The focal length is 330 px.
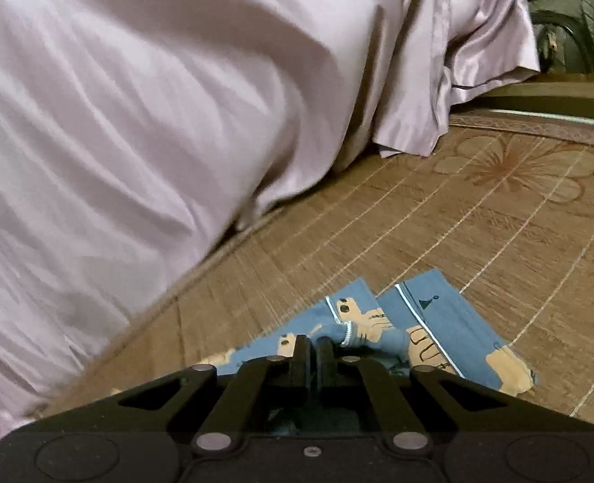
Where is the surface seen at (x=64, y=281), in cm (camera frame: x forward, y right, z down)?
(48.2, -41.1, 6.2)

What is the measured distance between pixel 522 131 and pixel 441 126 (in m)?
0.12

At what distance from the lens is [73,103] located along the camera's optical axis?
408 millimetres

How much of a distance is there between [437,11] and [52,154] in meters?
0.61

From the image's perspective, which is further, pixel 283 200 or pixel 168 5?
pixel 283 200

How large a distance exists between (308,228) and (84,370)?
527 mm

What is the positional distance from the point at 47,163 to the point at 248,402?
21.58 inches

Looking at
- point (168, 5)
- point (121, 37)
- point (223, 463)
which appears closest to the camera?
point (223, 463)

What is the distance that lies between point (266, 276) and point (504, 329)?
278 mm

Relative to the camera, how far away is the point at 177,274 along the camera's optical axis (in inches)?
21.92

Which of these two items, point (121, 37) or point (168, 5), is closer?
point (168, 5)

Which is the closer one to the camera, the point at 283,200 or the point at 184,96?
the point at 184,96

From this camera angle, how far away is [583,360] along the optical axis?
0.13 metres

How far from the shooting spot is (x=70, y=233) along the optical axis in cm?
46.7

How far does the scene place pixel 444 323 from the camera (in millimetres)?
209

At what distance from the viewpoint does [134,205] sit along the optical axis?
493 millimetres

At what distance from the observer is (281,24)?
318 millimetres

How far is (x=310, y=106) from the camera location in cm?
42.3

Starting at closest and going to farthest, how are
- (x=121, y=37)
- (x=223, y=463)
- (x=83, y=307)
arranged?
(x=223, y=463) < (x=121, y=37) < (x=83, y=307)

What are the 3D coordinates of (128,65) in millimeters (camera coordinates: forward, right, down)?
(406, -253, -267)

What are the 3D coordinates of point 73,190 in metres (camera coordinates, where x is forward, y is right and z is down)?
(0.449, -0.361, -0.088)

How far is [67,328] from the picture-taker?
50.7 centimetres

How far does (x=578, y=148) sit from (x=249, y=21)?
0.39m
